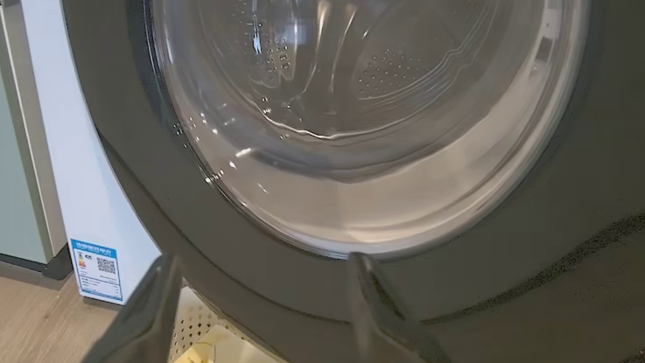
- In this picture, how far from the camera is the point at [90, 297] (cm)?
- About 60.9 cm.
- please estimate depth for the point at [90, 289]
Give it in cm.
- About 59.7 cm.
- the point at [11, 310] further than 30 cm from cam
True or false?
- True.
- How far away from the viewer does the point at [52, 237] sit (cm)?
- About 54.8 cm.
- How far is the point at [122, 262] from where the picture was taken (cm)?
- About 55.3 cm.
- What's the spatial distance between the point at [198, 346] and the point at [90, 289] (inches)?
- About 8.5 in.
